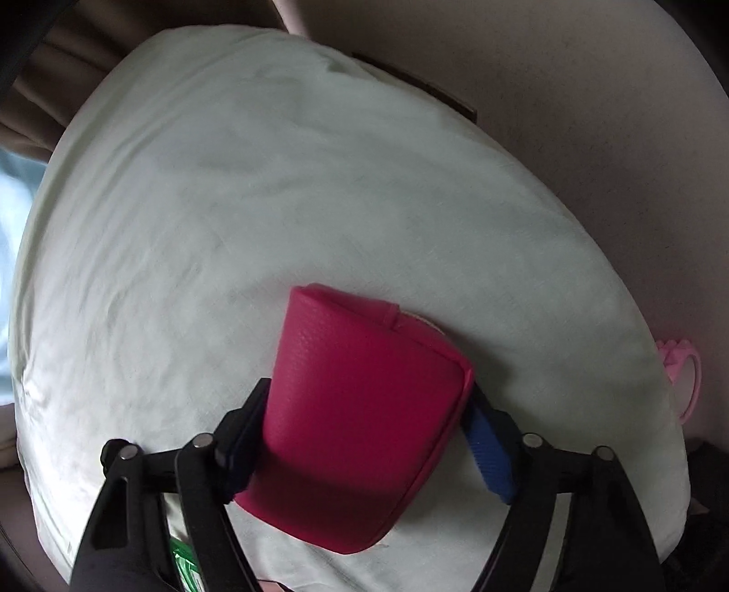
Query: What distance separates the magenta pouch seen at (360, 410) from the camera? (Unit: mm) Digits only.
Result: 80
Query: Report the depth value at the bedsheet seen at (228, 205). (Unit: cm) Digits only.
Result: 13.3
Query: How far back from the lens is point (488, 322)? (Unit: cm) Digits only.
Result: 10.7
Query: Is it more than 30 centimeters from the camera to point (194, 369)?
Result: No.
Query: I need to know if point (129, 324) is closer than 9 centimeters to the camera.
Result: No.
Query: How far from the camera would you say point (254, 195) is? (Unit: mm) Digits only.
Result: 130
